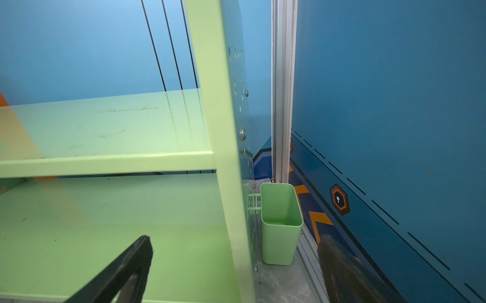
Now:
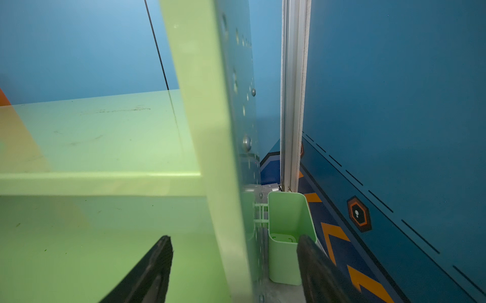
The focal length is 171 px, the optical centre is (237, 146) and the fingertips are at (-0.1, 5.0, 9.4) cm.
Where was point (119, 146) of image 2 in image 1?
[143, 137]
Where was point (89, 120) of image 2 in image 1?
[105, 118]
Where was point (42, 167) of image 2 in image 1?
[87, 152]
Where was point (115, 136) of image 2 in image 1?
[136, 130]
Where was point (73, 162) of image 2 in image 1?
[109, 148]
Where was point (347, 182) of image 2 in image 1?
[330, 172]
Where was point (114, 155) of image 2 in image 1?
[142, 143]
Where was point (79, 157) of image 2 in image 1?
[113, 145]
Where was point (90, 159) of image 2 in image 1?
[124, 146]
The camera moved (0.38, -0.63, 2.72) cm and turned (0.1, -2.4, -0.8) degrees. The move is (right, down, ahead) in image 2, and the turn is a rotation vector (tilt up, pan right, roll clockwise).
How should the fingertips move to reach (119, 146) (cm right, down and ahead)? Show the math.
In image 1: (143, 137)
Lens distortion: small
Without the rotation = (143, 137) rotated by (-0.1, 2.4, 0.8) degrees = (152, 136)
Parallax in x = 152 - 119 = 33 px
Pixels from centre = 152 - 237 = -85 px
Depth = (focal length · move right - pixels from centre · move ahead) / parallax = (171 · 0.38 - (-85) · 2.72) / 33 = (64.98 - (-231.2)) / 33 = 296.18 / 33 = 9.0 cm
Right of the camera = (x - centre x) · depth / focal length = (119 - 237) · 9.0 / 171 = -6.2 cm
Down from the camera = (y - centre y) · depth / focal length = (146 - 146) · 9.0 / 171 = 0.0 cm
From the fingertips = (right, down, depth) - fingertips = (-6.2, 0.0, 9.0) - (-0.1, 5.0, 9.4) = (-6.1, -5.0, -0.4) cm
Between the fingers? no
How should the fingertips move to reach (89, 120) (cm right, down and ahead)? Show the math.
In image 1: (105, 118)
Lens distortion: small
Without the rotation = (105, 118) rotated by (-0.1, 2.4, 0.8) degrees = (116, 117)
Parallax in x = 116 - 89 = 27 px
Pixels from centre = 116 - 237 = -121 px
Depth = (focal length · move right - pixels from centre · move ahead) / parallax = (171 · 0.38 - (-121) · 2.72) / 27 = (64.98 - (-329.12)) / 27 = 394.1 / 27 = 14.6 cm
Right of the camera = (x - centre x) · depth / focal length = (89 - 237) · 14.6 / 171 = -12.6 cm
Down from the camera = (y - centre y) · depth / focal length = (120 - 146) · 14.6 / 171 = -2.2 cm
From the fingertips = (right, down, depth) - fingertips = (-12.6, -2.2, 14.6) - (-0.1, 5.0, 9.4) = (-12.5, -7.2, 5.2) cm
Between the fingers? no
